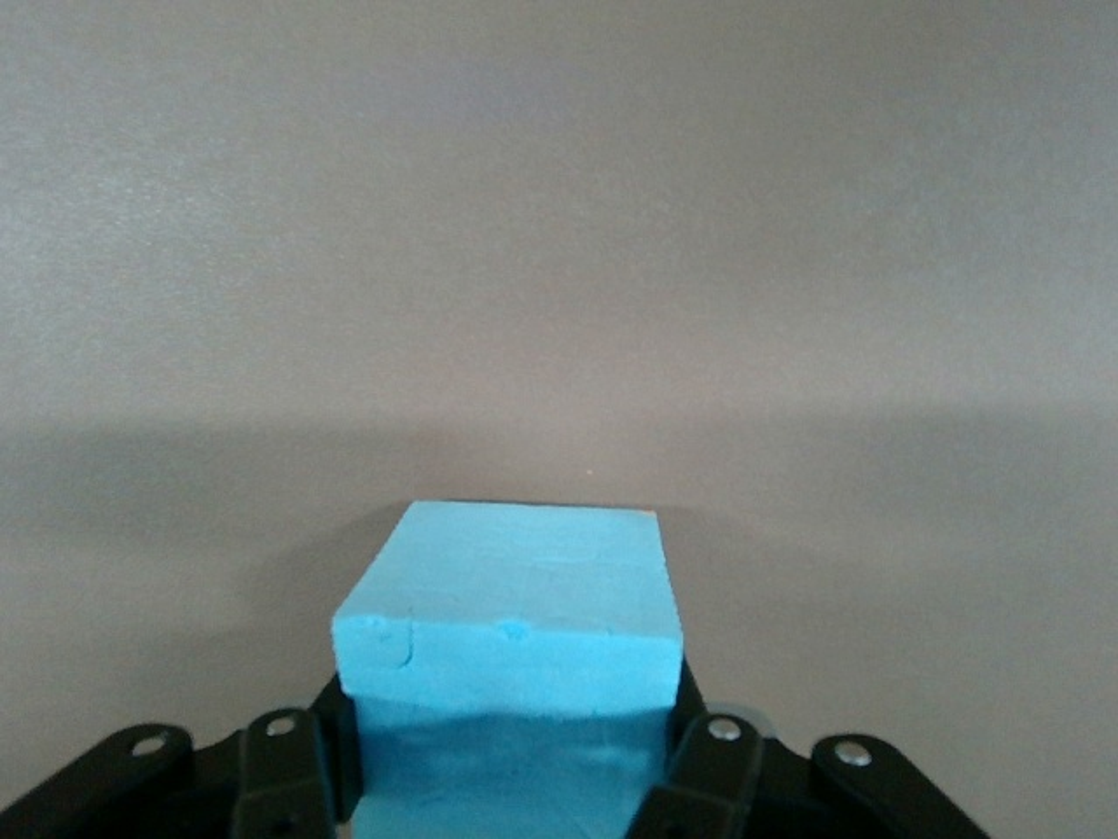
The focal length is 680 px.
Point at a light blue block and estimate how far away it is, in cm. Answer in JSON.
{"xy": [510, 637], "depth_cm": 11.1}
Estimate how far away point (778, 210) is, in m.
0.172
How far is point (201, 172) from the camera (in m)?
0.162
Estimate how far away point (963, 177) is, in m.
0.174
